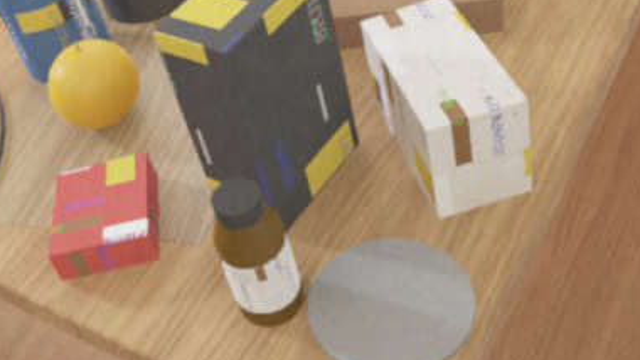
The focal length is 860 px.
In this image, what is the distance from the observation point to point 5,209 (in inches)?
26.63

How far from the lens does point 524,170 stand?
58.8cm

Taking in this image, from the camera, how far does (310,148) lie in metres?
0.603

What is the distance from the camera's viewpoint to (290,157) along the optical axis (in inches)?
23.01

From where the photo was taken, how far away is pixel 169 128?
71.1 cm

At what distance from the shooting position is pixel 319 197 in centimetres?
63.0

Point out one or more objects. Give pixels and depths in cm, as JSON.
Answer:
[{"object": "box", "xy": [448, 106], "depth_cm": 55.2}, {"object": "bottle", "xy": [255, 254], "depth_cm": 51.0}]
